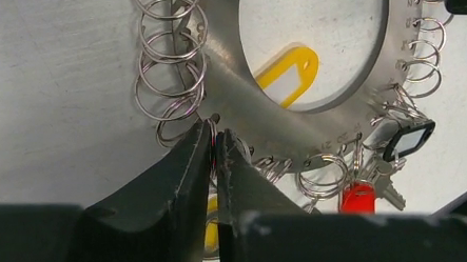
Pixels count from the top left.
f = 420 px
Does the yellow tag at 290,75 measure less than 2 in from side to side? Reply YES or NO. YES.
